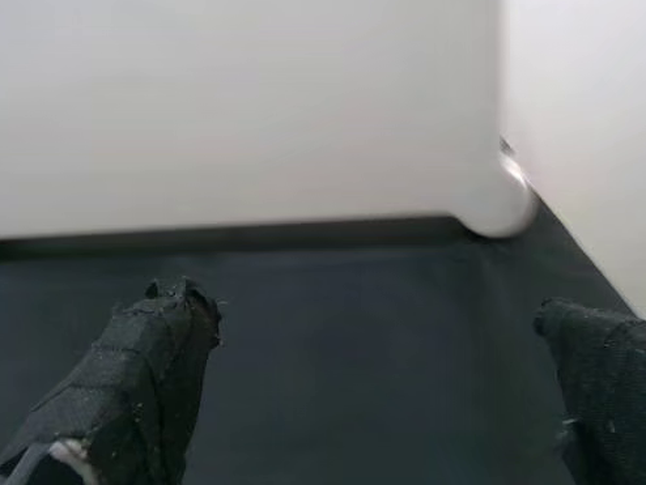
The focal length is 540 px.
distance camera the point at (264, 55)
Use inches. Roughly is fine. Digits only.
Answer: 13
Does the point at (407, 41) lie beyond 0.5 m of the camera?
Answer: Nope
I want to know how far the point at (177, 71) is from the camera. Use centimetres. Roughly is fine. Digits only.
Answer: 36
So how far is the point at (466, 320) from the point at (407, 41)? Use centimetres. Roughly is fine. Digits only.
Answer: 17
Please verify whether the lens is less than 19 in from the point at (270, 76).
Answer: Yep
